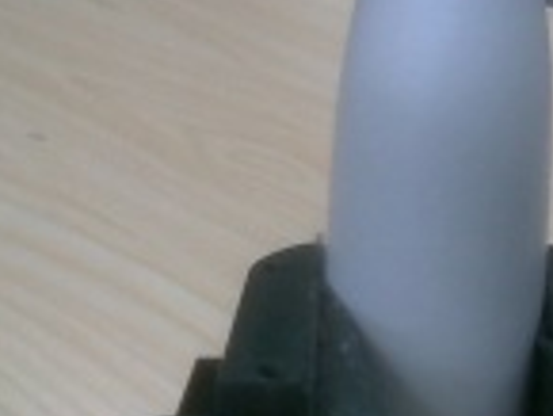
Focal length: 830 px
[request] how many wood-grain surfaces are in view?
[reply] Just one
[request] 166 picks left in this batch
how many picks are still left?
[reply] 166 picks
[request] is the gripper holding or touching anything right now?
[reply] It looks to have a smooth, pale grey rounded object between its dark fingers.
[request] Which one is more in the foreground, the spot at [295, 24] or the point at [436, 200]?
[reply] The point at [436, 200], by the look of it.
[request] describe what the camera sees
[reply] A smooth, pale grey rounded object sits in front of dark gripper parts, above a light wood-grain surface.
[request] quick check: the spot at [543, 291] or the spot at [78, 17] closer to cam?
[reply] I'd say the spot at [543, 291].
